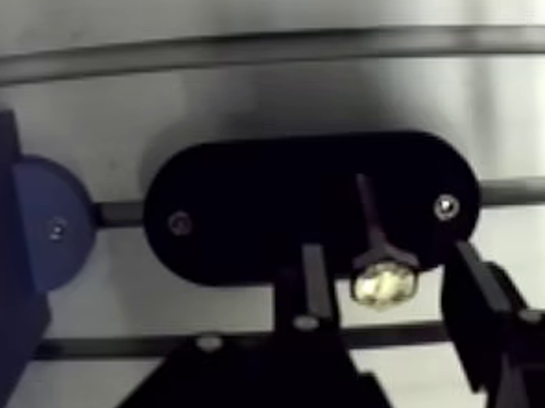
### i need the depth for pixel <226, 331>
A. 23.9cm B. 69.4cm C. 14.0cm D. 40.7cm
A

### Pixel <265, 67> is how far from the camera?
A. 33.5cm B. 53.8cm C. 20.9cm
C

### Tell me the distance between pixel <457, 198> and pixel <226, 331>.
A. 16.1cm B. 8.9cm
B

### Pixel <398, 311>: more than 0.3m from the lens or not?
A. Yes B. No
B

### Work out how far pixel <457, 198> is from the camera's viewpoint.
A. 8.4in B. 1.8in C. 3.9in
A

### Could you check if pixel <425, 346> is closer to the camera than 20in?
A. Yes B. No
A

